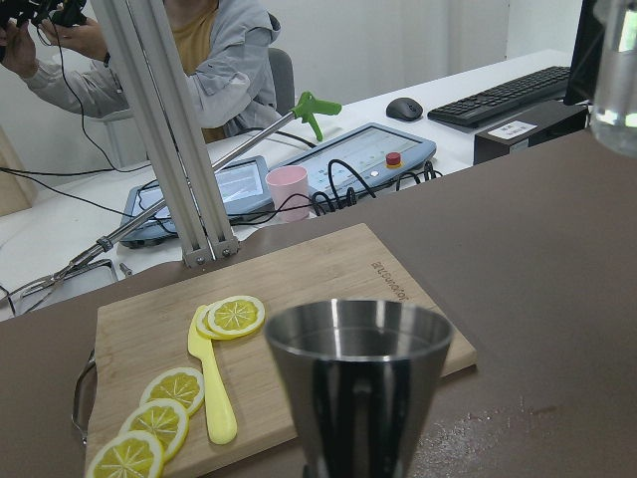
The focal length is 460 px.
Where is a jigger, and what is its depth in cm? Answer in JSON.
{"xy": [359, 362], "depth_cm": 10.0}
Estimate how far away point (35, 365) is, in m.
0.483
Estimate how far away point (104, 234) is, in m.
0.912
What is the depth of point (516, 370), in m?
0.391
